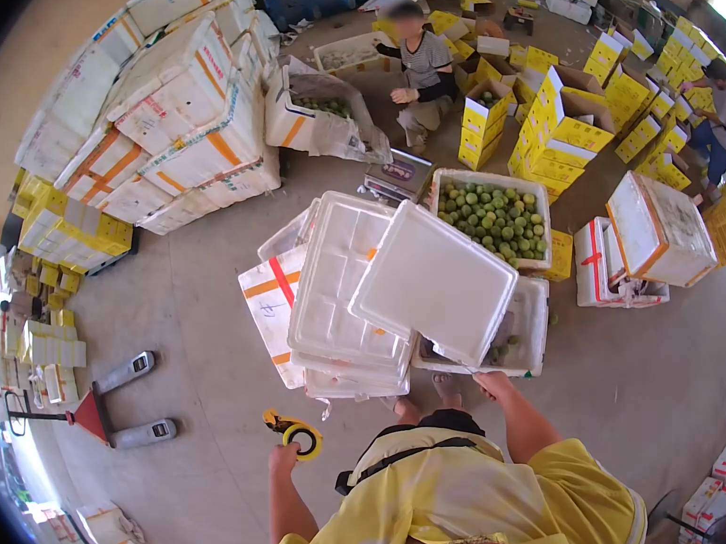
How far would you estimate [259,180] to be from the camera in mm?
1378

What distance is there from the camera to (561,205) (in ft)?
4.91

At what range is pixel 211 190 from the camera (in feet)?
4.50

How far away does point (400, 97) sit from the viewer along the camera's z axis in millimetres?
1224

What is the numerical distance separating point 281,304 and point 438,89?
1.56m

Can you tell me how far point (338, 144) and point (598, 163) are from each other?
77.17 inches

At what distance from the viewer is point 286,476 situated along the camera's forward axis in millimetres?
518

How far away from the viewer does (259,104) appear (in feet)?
4.38

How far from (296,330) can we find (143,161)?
41.39 inches

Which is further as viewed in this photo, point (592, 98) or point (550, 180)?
point (550, 180)

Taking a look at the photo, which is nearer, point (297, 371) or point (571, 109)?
point (571, 109)

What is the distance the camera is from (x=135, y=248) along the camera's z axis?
64.61 inches

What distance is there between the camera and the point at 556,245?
123.4cm

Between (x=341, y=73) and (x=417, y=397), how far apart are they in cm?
195.3

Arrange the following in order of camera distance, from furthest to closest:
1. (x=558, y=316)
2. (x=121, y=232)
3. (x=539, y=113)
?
(x=121, y=232), (x=558, y=316), (x=539, y=113)

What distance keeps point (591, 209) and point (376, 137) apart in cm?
160.6

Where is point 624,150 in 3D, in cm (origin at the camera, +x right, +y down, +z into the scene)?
(176.4, -83.8, 122.4)

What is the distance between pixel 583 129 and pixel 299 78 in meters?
1.42

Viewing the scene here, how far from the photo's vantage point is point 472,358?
1.05 metres

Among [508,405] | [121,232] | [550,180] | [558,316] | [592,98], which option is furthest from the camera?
[121,232]

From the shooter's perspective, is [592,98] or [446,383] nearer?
[592,98]

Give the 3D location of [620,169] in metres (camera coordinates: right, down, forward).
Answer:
(2.009, -0.812, 1.493)

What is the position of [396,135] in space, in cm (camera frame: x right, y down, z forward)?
(17.8, -77.7, 150.5)
